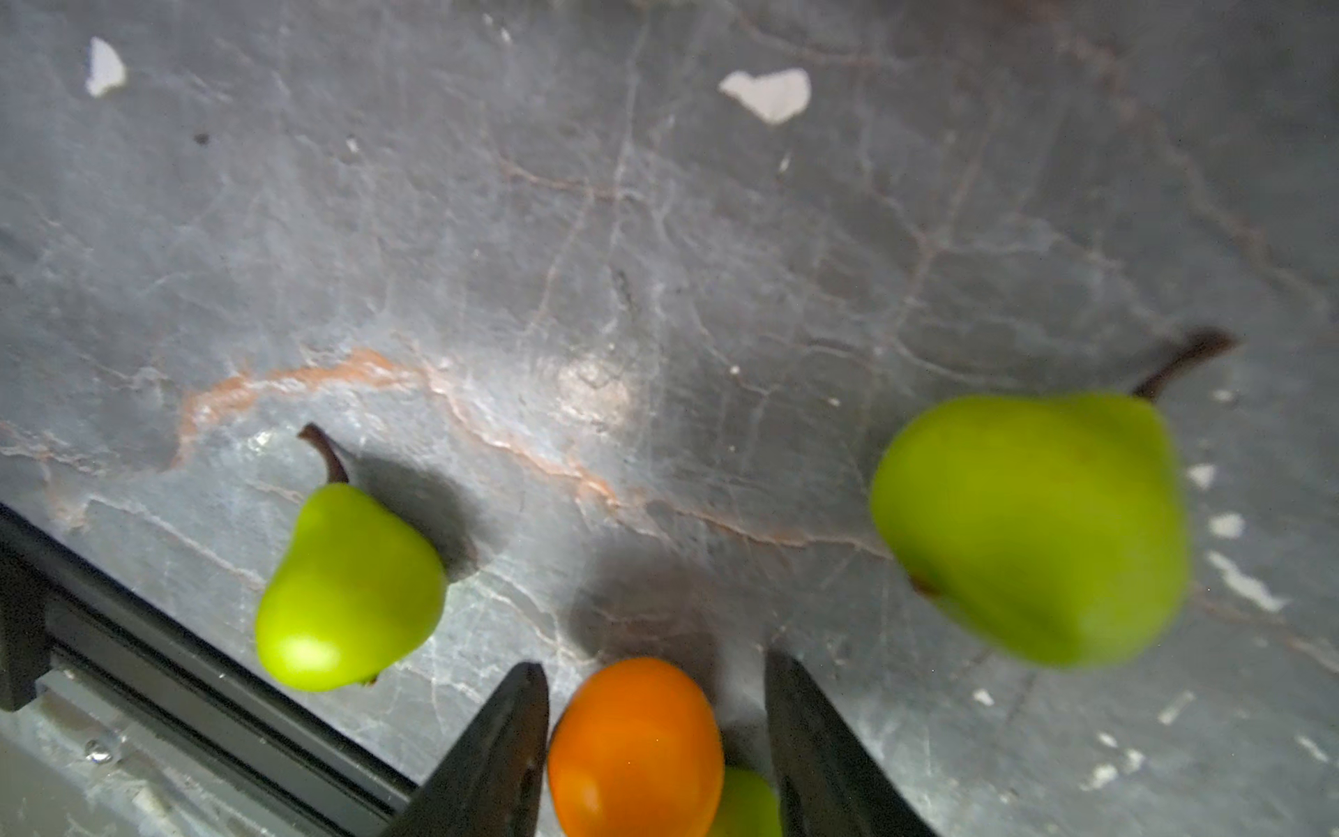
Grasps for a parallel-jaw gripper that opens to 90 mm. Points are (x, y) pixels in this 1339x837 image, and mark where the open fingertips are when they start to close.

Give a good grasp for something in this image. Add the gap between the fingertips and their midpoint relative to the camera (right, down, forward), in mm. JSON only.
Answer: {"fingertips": [[833, 573], [1248, 323]], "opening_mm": 57, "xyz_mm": [49, 7, 66]}

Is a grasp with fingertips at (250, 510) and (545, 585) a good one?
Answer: Yes

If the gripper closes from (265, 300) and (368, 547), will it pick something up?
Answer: No

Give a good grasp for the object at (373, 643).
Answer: [[347, 442], [427, 650]]

